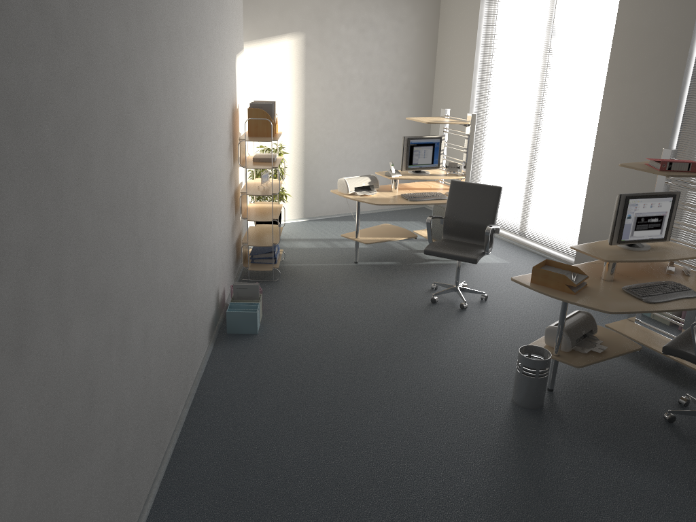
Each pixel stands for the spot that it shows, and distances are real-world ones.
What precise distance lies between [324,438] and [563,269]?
200cm

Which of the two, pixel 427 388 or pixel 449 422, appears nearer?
pixel 449 422

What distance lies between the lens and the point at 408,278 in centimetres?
614

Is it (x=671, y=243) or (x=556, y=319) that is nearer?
(x=671, y=243)

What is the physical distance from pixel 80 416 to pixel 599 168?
5.47m

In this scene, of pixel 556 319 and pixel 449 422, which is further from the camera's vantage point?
pixel 556 319

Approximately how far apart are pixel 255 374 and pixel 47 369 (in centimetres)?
241

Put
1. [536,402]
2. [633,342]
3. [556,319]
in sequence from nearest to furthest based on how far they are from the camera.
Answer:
[536,402], [633,342], [556,319]

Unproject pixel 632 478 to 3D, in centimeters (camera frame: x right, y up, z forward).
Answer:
(159, -122, 338)

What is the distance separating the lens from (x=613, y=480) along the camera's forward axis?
335 cm

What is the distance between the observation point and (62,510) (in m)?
2.06

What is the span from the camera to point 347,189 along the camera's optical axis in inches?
247

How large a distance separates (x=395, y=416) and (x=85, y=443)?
2074 millimetres

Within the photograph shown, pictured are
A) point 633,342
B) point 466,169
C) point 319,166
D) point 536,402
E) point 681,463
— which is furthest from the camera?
point 319,166

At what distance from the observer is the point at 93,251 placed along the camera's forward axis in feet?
7.51

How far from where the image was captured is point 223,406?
390 cm

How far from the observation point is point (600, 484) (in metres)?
3.31

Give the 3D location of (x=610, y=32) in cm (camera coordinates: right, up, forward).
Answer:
(261, 227, 599)

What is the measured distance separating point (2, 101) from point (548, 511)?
301cm

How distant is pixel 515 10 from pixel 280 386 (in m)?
5.20

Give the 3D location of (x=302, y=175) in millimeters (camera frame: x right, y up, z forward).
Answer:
(-583, 1100, 7776)

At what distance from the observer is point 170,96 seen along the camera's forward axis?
3.34 m

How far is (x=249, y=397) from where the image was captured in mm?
4007
